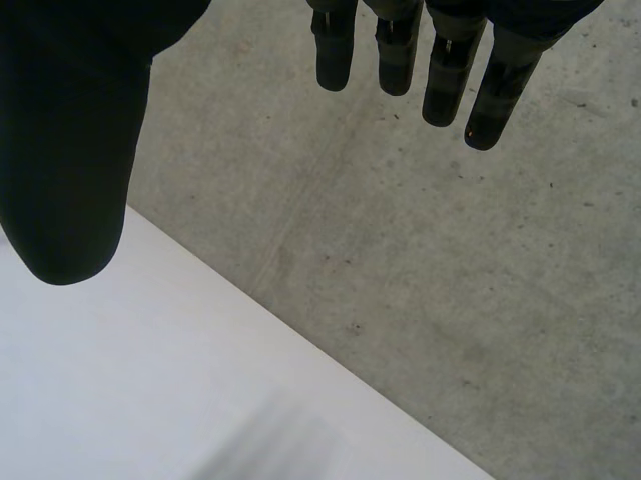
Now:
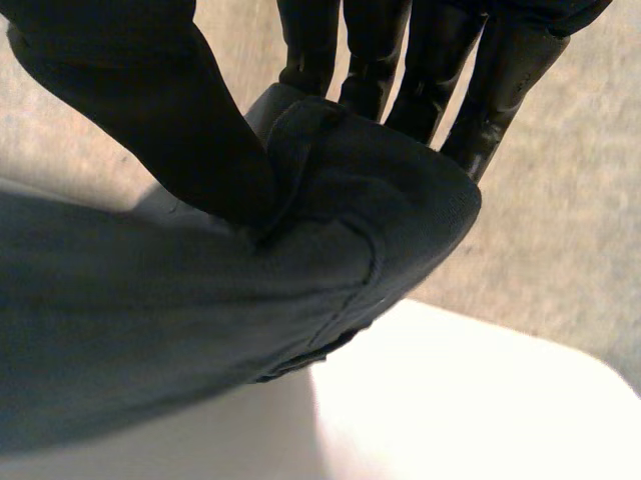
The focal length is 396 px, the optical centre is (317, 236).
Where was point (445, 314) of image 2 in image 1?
[427, 433]
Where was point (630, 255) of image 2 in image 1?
[613, 442]
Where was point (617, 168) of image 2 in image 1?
[620, 360]
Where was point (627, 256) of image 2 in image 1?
[610, 442]
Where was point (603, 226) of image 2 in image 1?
[594, 407]
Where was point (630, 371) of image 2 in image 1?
out of view
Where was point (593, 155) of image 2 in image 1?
[602, 341]
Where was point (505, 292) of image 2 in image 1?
[488, 432]
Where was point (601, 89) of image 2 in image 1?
[623, 287]
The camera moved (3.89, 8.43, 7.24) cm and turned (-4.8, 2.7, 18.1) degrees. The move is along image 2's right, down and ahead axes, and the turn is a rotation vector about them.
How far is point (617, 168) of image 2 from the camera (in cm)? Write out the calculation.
In image 1: (620, 360)
Lens distortion: small
Corrected for the turn = (620, 360) rotated by (4.8, -2.7, -18.1) degrees = (605, 230)
Parallax in y = 230 - 168 = 62 px
Pixels from centre = 230 - 236 = -6 px
Depth = (focal length * move down - pixels from centre * move ahead) / parallax = (396 * 8.43 - (-6) * 7.24) / 62 = (3338.28 - (-43.44)) / 62 = 3381.72 / 62 = 54.5 cm
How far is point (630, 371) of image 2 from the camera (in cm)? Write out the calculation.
In image 1: out of view, so can't triangulate
Estimated depth ≈ 58.9 cm
